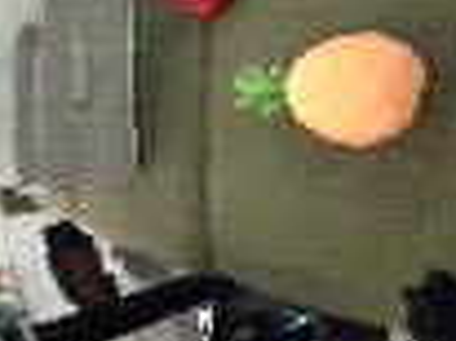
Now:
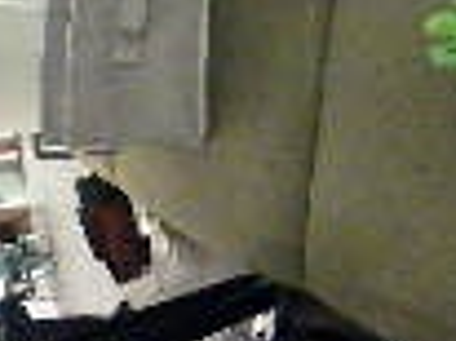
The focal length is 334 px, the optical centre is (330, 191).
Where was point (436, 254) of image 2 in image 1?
[279, 224]
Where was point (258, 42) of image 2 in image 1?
[166, 98]
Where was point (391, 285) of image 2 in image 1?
[260, 251]
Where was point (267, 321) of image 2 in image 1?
[208, 314]
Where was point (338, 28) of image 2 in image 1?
[210, 85]
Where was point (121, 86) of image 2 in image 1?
[75, 139]
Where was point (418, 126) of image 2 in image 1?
[257, 142]
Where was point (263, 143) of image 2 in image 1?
[175, 169]
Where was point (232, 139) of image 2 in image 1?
[156, 169]
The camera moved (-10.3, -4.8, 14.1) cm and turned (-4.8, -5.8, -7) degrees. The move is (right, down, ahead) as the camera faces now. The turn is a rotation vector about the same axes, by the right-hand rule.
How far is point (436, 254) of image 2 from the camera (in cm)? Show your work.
Same point in image 1: (279, 224)
Lens distortion: small
Corrected for the turn = (279, 224) rotated by (4.8, 5.8, 7) degrees = (311, 191)
Shift in x = 311 - 436 = -125 px
Pixels from centre = 311 - 330 = -19 px
Depth = (focal length × move right - pixels from centre × move ahead) / shift = (334 × (-10.3) - (-19) × 14.1) / (-125) = (-3440.2 - (-267.9)) / (-125) = -3172.3 / (-125) = 25.4 cm
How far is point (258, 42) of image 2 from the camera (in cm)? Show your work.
Same point in image 1: (166, 98)
Lens distortion: too large to triangulate
Estimated depth ≈ 33.1 cm
